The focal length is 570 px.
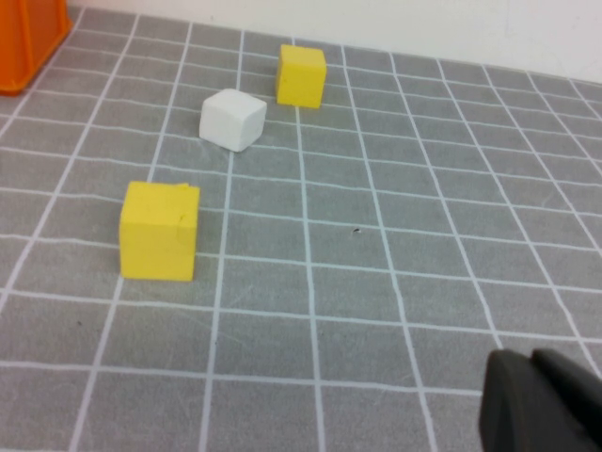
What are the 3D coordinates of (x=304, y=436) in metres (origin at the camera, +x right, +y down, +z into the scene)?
(0.002, 0.082, 0.239)

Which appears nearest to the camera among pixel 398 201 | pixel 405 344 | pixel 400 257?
pixel 405 344

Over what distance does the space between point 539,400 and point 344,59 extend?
0.501m

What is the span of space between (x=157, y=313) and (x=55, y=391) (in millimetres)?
57

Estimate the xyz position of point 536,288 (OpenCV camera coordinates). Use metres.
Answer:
(0.140, 0.029, 0.338)

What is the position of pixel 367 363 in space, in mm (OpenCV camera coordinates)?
(33, 60, 274)

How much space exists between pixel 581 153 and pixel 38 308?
1.417ft

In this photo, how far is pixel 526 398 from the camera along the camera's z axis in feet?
0.309

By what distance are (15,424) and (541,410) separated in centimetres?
20.3

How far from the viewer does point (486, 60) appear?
606 millimetres

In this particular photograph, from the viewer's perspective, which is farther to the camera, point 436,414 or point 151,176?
point 151,176

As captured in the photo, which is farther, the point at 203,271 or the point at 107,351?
the point at 203,271

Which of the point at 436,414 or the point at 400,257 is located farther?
the point at 400,257

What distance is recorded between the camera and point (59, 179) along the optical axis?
0.340 metres

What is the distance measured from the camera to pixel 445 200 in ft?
1.295

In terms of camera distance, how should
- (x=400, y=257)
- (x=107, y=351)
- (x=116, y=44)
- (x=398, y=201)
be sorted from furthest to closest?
(x=116, y=44) → (x=398, y=201) → (x=400, y=257) → (x=107, y=351)

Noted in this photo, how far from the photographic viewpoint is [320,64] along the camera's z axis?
1.472 feet

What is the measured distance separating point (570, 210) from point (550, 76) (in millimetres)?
263

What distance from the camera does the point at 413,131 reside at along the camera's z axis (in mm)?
465

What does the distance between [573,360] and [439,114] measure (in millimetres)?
261

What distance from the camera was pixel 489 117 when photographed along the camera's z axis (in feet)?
1.674

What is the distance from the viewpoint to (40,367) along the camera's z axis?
24.3cm

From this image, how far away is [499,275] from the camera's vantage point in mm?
341
